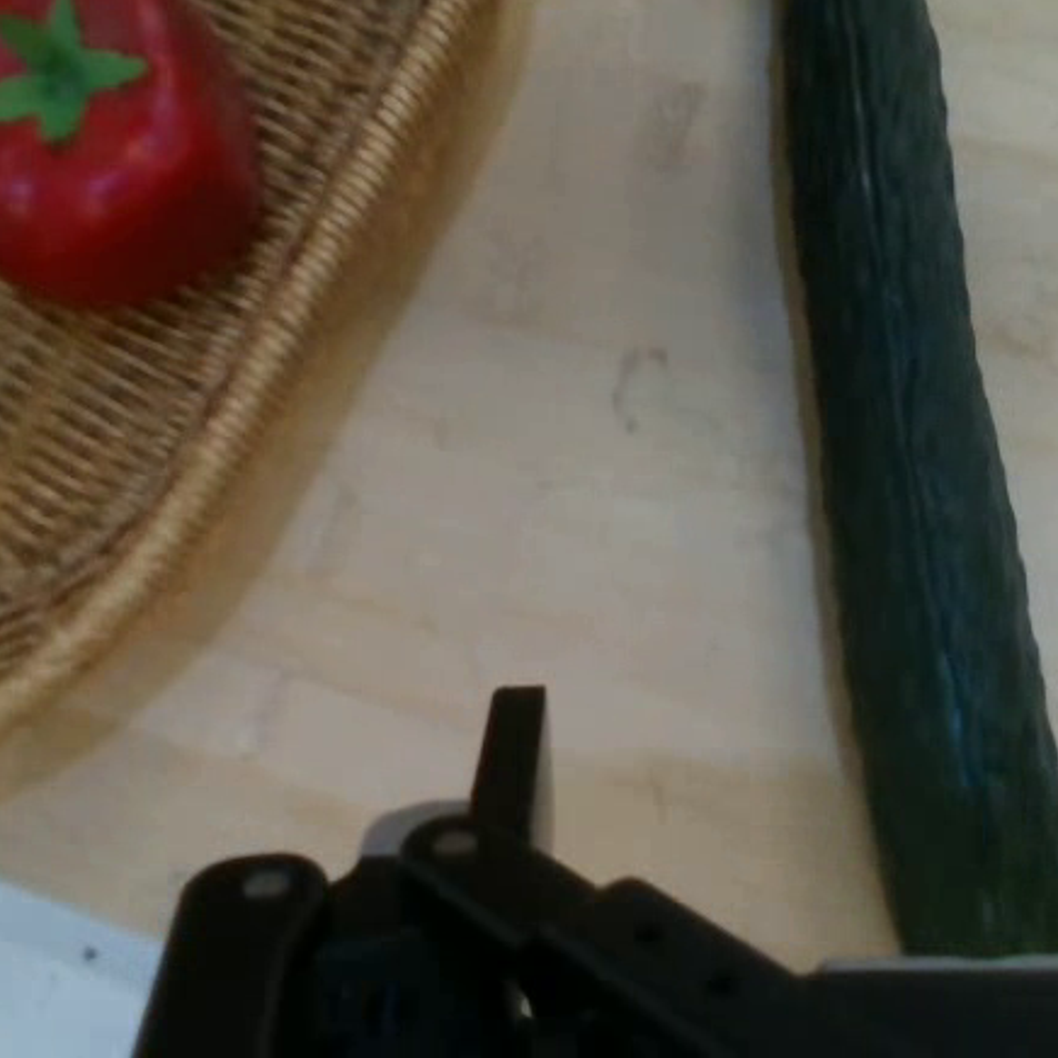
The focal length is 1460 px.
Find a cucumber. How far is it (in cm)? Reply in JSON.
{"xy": [986, 877], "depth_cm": 29.0}
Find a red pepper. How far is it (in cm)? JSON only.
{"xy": [90, 154], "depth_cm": 31.8}
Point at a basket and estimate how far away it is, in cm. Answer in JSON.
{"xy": [25, 457], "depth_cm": 37.3}
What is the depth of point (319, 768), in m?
0.36
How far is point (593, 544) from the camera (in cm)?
35.5
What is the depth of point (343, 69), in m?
0.38
